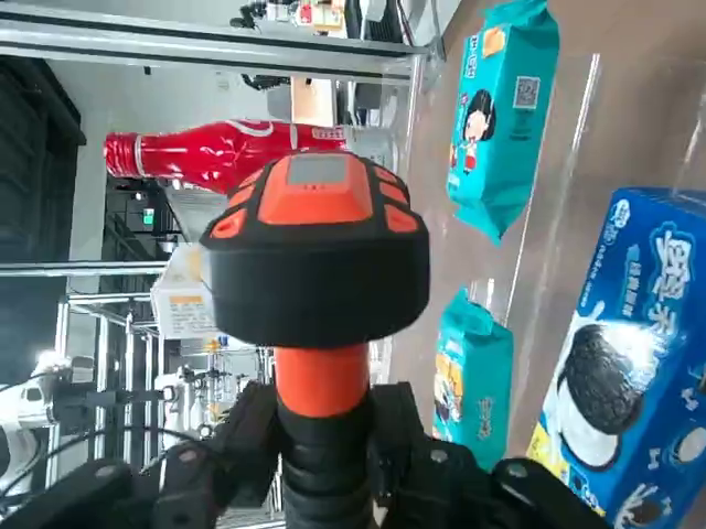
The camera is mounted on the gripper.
The scene depth at the surface at <106, 347> is 378cm.
The estimated distance from the surface at <106, 347> to the surface at <192, 79> is 342cm.
The surface at <192, 79> is more remote from the camera than the surface at <436, 172> by 470cm.
The depth offset of the surface at <260, 96> relative to the surface at <427, 129> is 484cm.
The distance from the camera to the surface at <541, 234> is 38cm.
